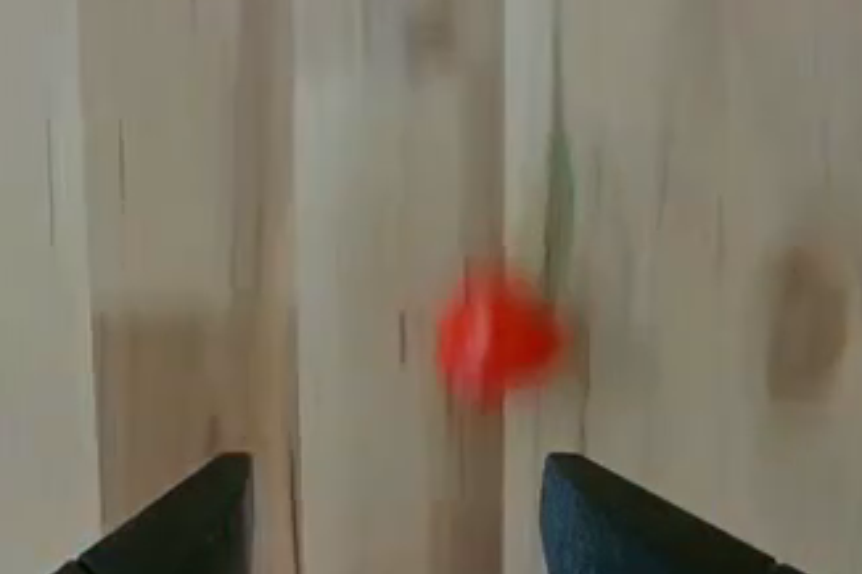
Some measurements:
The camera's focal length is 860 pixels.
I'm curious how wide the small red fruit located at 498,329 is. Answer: Roughly 0.024 m.
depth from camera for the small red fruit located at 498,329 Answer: Roughly 0.176 m.
